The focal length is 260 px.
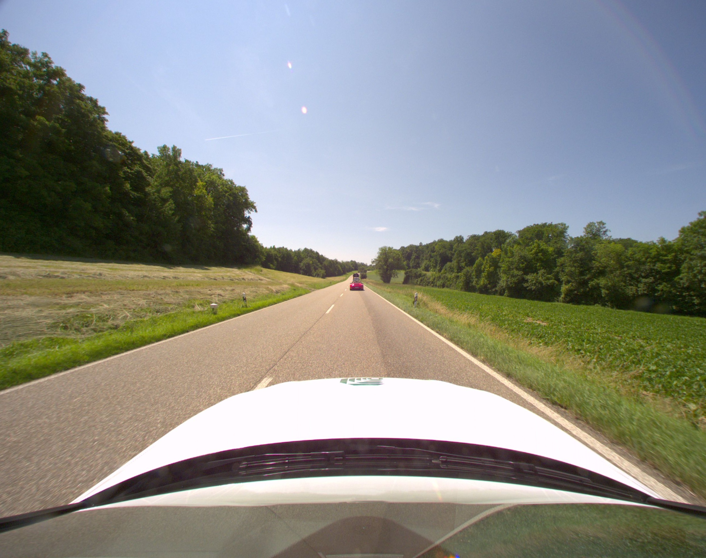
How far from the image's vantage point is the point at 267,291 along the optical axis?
24059mm

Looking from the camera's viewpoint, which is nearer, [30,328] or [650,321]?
[30,328]

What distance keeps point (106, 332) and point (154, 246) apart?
3847 cm

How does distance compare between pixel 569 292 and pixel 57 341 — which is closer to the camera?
pixel 57 341

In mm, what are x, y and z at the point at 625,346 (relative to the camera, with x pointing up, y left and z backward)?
(-3665, -14477, -14276)

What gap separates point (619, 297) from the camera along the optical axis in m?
54.0

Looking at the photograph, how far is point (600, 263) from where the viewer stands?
181 feet

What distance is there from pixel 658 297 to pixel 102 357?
72664mm

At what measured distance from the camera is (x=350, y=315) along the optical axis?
36.7ft

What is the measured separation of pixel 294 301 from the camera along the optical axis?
61.7 ft

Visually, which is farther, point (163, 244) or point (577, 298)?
point (577, 298)

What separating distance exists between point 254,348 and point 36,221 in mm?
28629

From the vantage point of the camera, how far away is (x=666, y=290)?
46627 mm

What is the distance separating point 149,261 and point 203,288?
23817 millimetres

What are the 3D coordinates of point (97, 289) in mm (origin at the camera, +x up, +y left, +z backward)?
(-491, 10561, -10716)

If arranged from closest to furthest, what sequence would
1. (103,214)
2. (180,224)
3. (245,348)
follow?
(245,348)
(103,214)
(180,224)

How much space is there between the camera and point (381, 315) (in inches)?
437

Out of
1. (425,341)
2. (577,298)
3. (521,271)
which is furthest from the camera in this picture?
(521,271)

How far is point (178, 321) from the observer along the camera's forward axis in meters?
9.21

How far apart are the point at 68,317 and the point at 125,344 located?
367 centimetres

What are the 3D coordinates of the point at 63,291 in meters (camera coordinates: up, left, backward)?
(-0.50, 10.56, -9.48)

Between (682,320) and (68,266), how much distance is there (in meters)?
66.5

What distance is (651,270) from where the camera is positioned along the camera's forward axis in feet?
158
